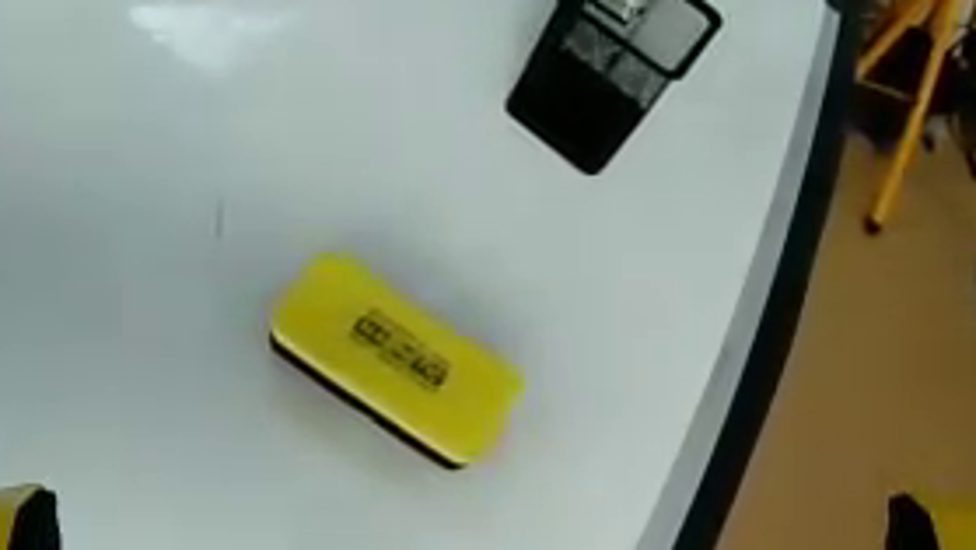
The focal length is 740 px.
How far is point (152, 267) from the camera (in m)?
0.326
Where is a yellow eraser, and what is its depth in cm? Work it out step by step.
Position in the image: (435, 387)
Endpoints: (287, 288), (502, 432)
Size in the image = √((502 − 287)² + (432 − 288)²) = 259 px
True size ≈ 11.2 cm
Depth = focal length × true size ÷ size in the image = 740 × 11.2 ÷ 259 = 32.0 cm
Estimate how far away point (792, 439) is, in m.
1.288
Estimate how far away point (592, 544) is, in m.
0.314
